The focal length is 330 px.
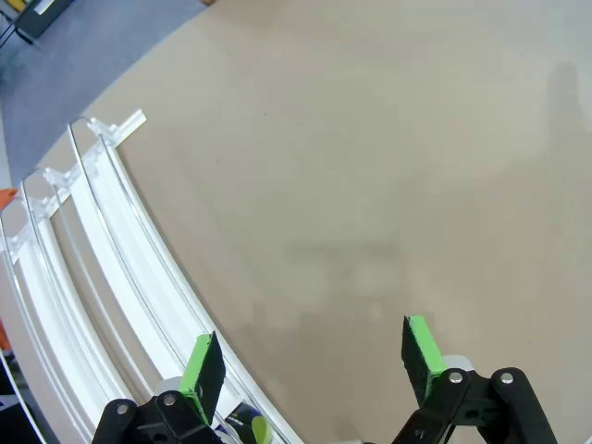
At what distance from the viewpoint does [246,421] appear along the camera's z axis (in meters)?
0.226

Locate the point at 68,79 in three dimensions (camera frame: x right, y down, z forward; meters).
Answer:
(-1.053, -0.722, 1.125)

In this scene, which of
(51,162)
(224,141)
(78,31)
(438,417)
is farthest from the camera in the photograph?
(78,31)

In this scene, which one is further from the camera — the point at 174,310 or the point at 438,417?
the point at 174,310

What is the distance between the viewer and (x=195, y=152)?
0.896 feet

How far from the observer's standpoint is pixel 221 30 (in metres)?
0.289

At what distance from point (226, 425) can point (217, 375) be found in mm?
139

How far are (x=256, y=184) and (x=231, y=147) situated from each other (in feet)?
0.134

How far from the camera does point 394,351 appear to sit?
0.232m

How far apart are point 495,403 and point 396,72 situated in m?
0.263

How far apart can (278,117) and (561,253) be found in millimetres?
265

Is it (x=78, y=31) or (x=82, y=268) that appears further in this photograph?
(x=78, y=31)

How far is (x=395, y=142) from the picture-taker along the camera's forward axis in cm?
25.1

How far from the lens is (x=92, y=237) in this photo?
27.5cm

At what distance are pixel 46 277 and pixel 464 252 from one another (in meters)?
0.398

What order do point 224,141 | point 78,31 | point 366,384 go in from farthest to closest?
point 78,31 > point 224,141 > point 366,384

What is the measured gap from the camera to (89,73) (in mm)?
1105

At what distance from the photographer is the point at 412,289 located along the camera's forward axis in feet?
0.775

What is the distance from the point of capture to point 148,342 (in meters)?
0.254

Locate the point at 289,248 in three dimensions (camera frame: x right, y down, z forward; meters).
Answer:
(-0.010, 0.007, 0.252)

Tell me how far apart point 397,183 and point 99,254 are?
0.880 ft

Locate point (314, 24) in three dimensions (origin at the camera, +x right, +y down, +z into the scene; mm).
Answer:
(11, -205, 275)

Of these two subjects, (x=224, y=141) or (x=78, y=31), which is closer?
(x=224, y=141)
